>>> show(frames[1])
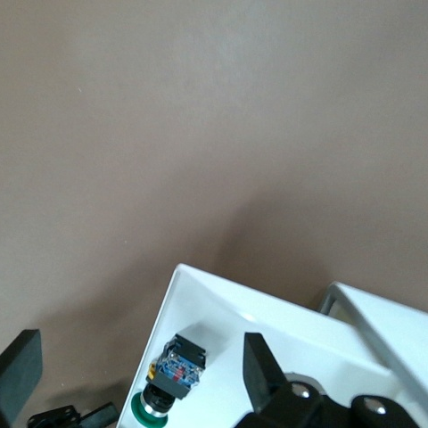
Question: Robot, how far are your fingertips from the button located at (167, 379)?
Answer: The fingertips are 0.157 m from the button located at (167, 379).

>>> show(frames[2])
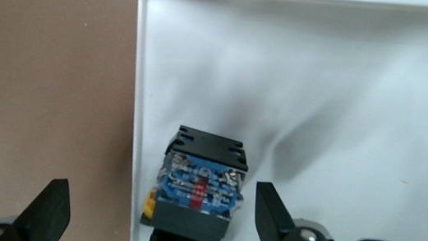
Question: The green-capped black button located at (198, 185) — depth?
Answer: The camera is 0.145 m from the green-capped black button located at (198, 185).

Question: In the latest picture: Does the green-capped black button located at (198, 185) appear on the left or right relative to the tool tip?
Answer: Right for the green-capped black button located at (198, 185).

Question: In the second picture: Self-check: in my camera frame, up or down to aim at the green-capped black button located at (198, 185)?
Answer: Up, toward the green-capped black button located at (198, 185).

